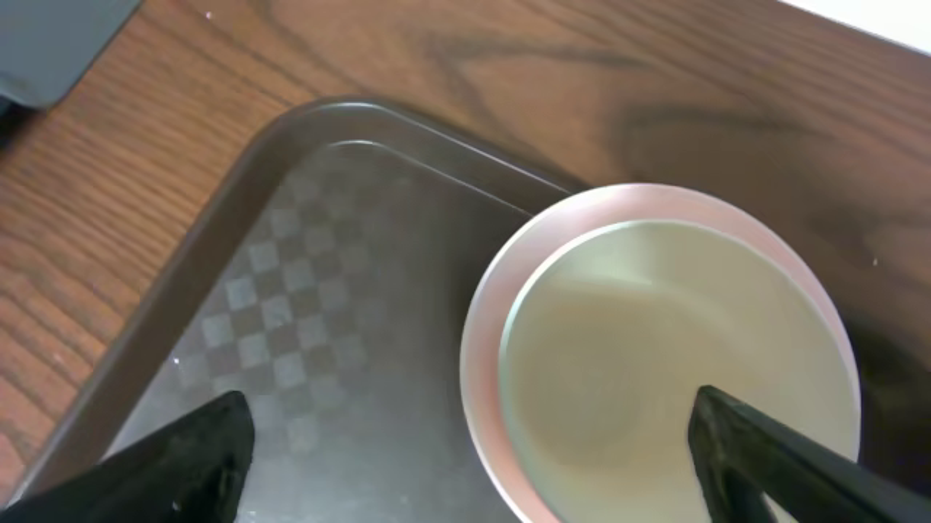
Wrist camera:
Operator: Would a small pan to the left move the small cup-like bowl at (658, 313) closer to the edge of the picture?
Options: yes | no
Robot: yes
Operator: Would you be wrong to say the small cup-like bowl at (658, 313) is in neither the centre nor the left of the picture?
Options: no | yes
Robot: no
